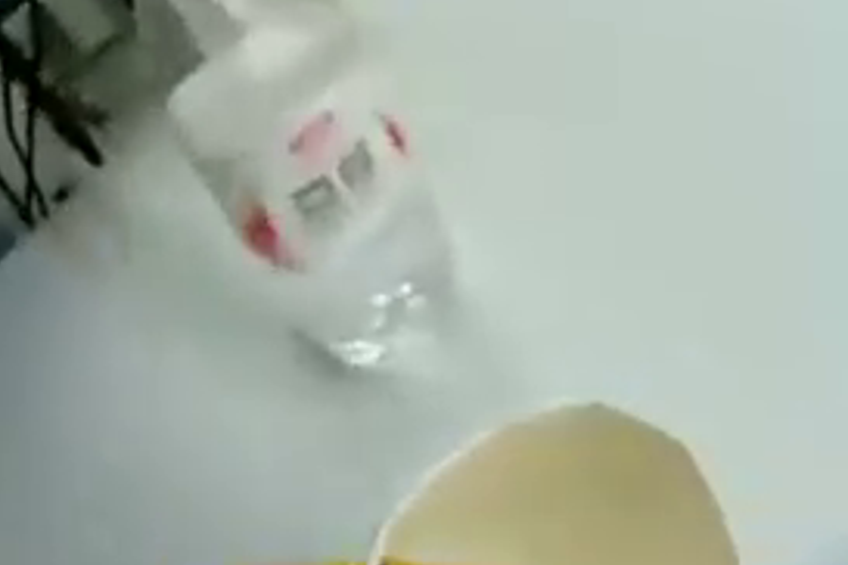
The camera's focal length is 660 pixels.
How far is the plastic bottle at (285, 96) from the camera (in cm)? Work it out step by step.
Actual size ≈ 5.2 cm
Endpoints: (183, 148), (366, 56)
Size in pixels = √((366 − 183)² + (148 − 56)²) = 205 px
Depth = focal length × actual size ÷ size in pixels = 660 × 5.2 ÷ 205 = 16.7 cm
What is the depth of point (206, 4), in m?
0.140
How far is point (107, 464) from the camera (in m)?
0.252
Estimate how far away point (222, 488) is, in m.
0.226
